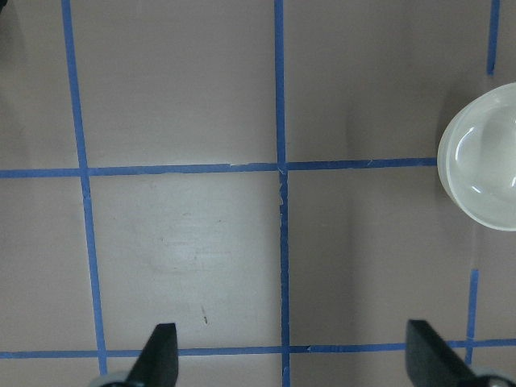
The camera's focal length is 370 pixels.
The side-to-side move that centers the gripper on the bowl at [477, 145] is 244 millimetres to the right.
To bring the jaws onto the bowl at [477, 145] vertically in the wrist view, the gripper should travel 84 millimetres up.
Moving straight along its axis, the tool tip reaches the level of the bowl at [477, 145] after 297 millimetres.
